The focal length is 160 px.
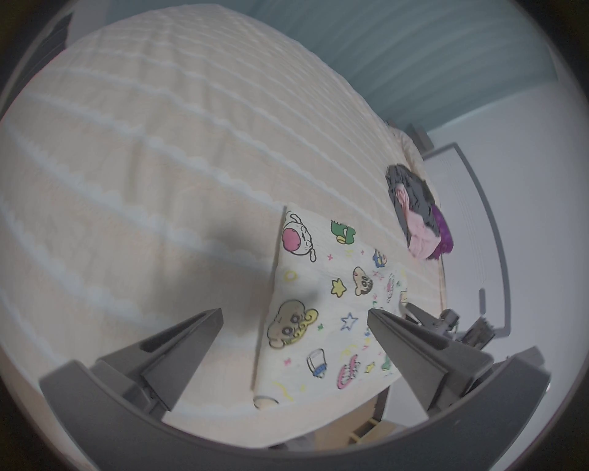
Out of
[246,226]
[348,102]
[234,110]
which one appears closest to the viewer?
[246,226]

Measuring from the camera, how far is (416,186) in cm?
49.3

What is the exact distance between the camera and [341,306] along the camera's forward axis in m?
0.157

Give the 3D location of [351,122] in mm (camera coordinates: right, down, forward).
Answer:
(199, -389, 456)

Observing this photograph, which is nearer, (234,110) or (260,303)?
(260,303)

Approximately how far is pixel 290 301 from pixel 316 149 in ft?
0.870

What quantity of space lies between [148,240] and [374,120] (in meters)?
1.037

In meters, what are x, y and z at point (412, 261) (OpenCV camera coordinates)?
(0.406, 0.087, 0.461)

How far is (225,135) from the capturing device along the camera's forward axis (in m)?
0.172

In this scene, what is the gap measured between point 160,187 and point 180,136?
0.227ft

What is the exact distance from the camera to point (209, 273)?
0.131 meters

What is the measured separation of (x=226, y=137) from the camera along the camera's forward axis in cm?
17.3

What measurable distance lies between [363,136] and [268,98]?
387 millimetres

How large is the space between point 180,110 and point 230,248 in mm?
189

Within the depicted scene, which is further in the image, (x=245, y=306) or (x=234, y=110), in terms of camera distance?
(x=234, y=110)

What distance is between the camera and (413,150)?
2.853 feet

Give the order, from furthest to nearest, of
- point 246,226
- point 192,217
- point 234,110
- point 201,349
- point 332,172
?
1. point 332,172
2. point 234,110
3. point 246,226
4. point 192,217
5. point 201,349

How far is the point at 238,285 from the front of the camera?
0.144m

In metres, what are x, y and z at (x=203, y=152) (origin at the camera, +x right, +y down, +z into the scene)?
(-0.102, -0.094, 0.152)

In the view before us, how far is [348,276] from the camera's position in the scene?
0.183 metres

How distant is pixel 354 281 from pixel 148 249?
0.218 m

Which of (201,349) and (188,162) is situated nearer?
(201,349)

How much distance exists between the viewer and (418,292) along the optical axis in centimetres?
45.0
